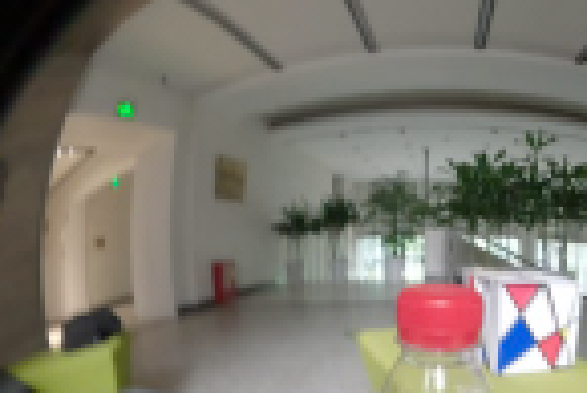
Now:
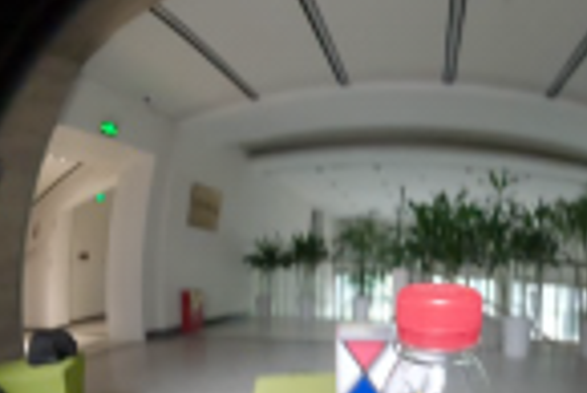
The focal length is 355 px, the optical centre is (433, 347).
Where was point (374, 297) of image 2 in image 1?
[406, 257]
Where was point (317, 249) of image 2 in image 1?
[347, 212]
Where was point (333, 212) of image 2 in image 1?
[355, 177]
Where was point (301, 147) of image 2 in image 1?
[326, 114]
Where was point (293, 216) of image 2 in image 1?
[317, 182]
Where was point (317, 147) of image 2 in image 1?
[343, 113]
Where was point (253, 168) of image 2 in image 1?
[274, 138]
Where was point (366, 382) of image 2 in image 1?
[520, 323]
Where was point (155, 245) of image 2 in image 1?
[183, 219]
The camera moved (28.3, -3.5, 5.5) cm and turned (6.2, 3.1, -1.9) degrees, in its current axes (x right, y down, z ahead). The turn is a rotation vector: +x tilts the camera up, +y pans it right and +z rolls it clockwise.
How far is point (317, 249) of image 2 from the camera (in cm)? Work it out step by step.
In image 1: (347, 212)
Lens distortion: too large to triangulate
Depth ≈ 559.4 cm
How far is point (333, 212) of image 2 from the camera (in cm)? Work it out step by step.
In image 1: (355, 177)
Lens distortion: too large to triangulate
Depth ≈ 716.4 cm
